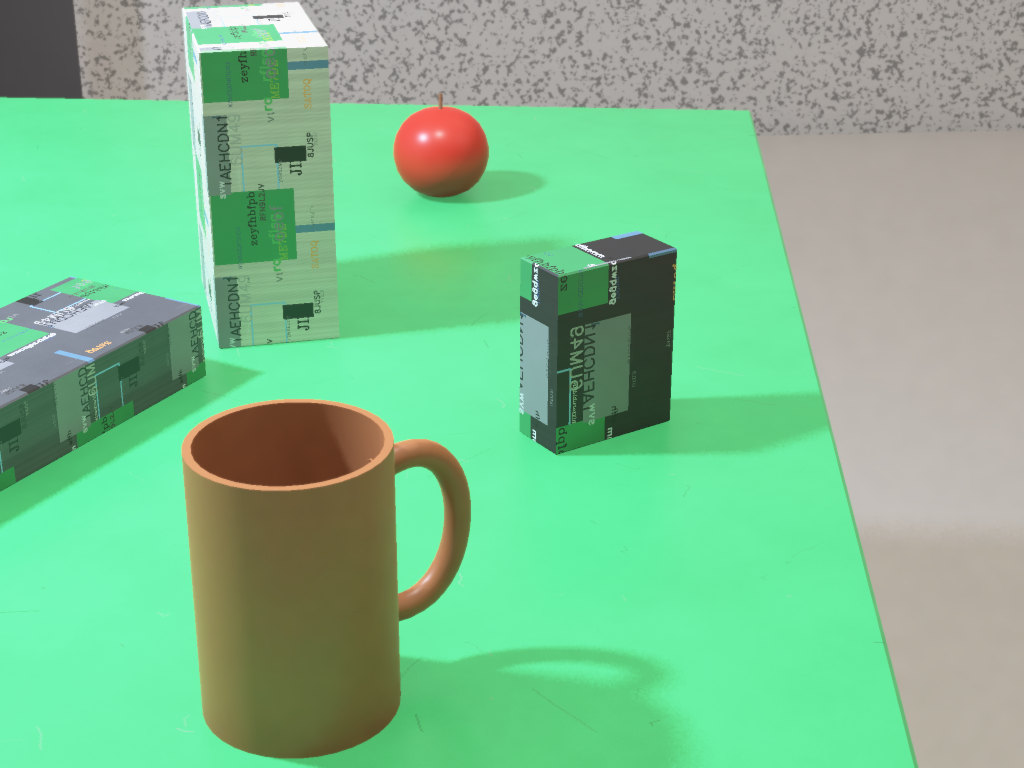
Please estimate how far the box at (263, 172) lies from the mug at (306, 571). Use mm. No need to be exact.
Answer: 364
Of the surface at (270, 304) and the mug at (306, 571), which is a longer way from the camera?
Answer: surface at (270, 304)
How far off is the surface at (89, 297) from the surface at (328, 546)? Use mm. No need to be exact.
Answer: 359
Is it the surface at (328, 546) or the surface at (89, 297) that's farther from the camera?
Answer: surface at (89, 297)
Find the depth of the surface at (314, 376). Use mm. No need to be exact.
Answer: 884
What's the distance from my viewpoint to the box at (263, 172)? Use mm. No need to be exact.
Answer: 884
